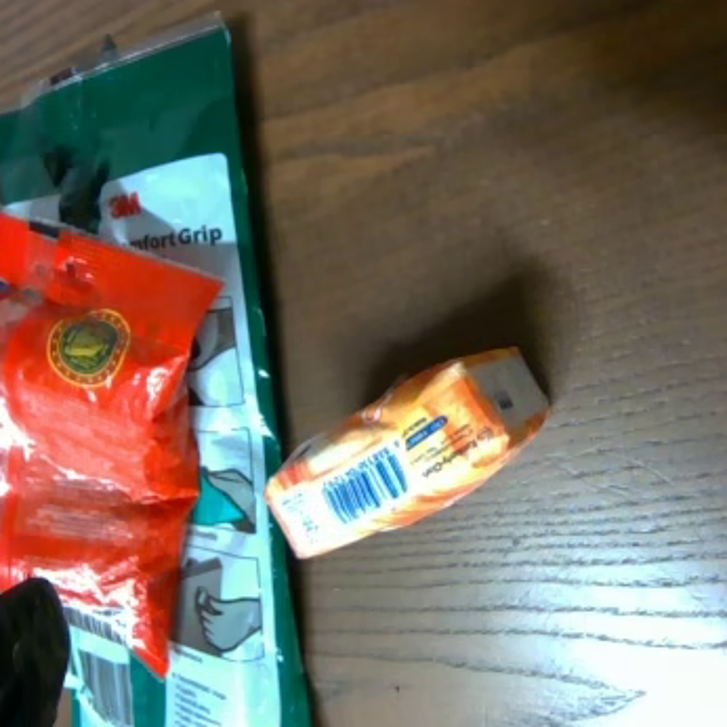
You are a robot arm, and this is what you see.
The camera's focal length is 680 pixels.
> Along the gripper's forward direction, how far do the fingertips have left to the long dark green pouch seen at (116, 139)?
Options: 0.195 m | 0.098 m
0.195 m
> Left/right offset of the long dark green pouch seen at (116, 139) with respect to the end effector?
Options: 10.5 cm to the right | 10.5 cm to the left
10.5 cm to the left
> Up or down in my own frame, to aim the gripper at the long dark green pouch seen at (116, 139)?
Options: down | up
up
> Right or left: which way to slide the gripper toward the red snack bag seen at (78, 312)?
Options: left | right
left
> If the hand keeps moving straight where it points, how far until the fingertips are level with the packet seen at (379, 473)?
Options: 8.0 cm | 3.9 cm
8.0 cm
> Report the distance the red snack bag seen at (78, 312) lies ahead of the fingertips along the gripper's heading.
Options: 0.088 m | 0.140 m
0.140 m
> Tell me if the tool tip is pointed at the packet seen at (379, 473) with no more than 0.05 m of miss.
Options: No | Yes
Yes
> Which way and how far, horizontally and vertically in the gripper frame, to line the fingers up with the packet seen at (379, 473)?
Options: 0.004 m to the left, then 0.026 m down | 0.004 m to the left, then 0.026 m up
0.004 m to the left, then 0.026 m down
